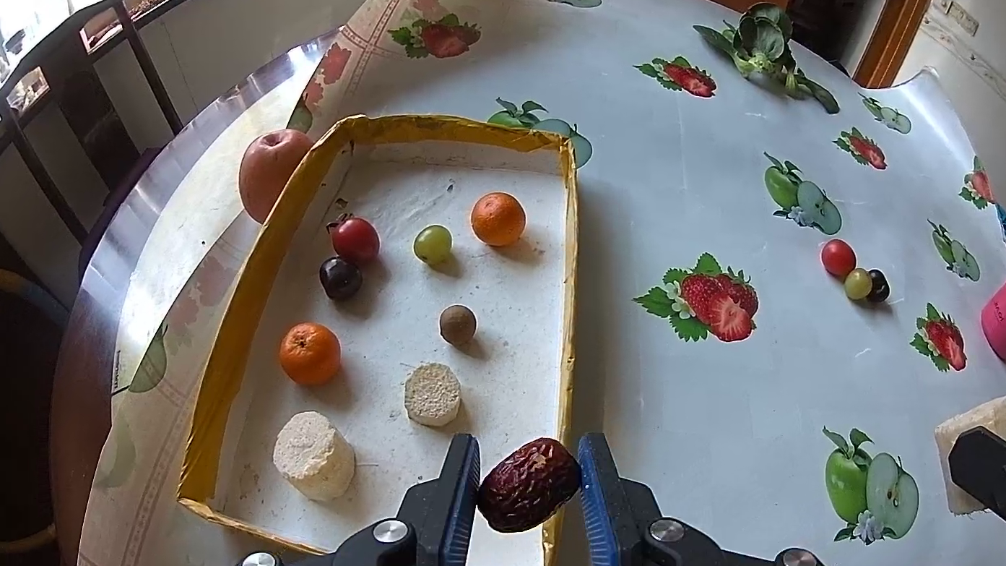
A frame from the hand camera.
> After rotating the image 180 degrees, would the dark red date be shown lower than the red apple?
No.
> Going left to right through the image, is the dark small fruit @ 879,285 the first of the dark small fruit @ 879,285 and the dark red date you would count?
No.
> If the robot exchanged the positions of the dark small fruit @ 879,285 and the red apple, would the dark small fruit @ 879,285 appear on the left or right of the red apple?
Left.
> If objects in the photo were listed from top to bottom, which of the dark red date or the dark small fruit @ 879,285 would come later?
The dark red date.
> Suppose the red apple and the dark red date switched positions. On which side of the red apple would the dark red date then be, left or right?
Left.
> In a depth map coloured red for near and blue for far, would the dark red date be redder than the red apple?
Yes.
